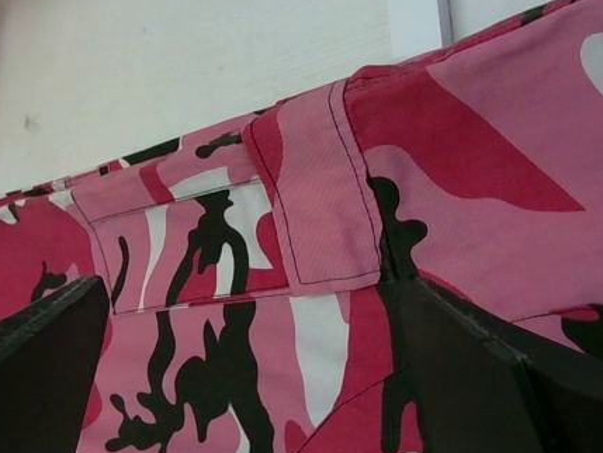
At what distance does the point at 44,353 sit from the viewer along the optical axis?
103 mm

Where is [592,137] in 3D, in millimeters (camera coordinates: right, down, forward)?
(131, -41, 260)

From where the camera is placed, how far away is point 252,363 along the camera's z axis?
0.329 m

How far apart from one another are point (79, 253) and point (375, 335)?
0.231 metres

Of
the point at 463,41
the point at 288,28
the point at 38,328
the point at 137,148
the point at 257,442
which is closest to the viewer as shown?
the point at 38,328

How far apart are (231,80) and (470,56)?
0.172 metres

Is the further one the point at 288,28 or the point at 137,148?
the point at 137,148

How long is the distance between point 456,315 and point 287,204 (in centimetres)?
20.9

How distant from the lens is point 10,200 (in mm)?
410

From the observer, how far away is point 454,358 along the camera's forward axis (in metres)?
0.112

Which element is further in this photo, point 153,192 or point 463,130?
point 153,192

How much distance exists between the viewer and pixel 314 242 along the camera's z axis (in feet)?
1.024

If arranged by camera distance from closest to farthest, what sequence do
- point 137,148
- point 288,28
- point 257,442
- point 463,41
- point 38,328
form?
point 38,328 → point 463,41 → point 257,442 → point 288,28 → point 137,148

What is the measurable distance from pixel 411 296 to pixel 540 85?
0.552 ft

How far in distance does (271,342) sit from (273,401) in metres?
0.033

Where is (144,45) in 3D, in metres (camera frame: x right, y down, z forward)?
(-0.122, -0.140, 0.416)

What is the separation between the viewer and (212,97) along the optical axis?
1.263ft

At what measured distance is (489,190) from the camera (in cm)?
27.9

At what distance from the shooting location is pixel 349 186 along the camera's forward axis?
30.0cm

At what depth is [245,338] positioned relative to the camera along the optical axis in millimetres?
334

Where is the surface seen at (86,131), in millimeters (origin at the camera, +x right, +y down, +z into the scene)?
(-175, -77, 435)

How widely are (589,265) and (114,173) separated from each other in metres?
0.281

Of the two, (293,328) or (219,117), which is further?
(219,117)
